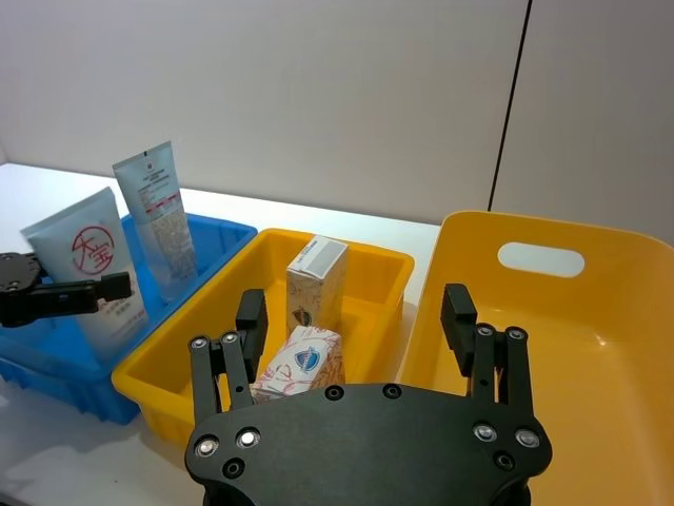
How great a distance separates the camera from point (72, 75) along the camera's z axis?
674mm

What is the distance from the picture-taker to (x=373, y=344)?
13.33 inches

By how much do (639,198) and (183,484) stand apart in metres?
0.591

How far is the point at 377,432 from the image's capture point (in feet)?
0.363

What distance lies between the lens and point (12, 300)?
0.823 ft

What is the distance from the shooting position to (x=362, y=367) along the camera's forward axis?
321mm

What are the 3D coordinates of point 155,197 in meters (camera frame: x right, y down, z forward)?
(-0.172, -0.050, 0.385)

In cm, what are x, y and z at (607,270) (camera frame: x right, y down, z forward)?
(26.2, 1.8, 40.1)

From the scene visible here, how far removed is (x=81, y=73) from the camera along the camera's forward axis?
0.666 m

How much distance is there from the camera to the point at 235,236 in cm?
49.0

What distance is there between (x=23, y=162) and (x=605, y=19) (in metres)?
0.997

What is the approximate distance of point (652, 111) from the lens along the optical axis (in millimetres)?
463

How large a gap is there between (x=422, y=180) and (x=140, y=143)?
19.08 inches

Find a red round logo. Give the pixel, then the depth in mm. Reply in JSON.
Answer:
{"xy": [93, 254], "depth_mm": 314}

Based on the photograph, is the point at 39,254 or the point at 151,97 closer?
the point at 39,254

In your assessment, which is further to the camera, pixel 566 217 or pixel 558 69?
pixel 566 217

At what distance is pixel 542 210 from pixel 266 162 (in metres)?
0.415

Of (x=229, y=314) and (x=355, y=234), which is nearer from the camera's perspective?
(x=229, y=314)
